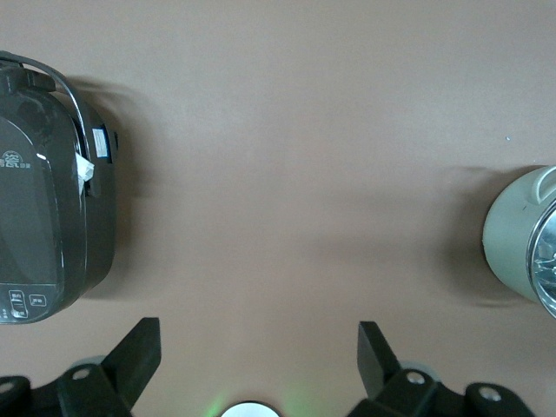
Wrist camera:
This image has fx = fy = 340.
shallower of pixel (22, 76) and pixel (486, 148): pixel (22, 76)
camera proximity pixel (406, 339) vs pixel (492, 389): pixel (492, 389)
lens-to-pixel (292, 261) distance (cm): 65.5
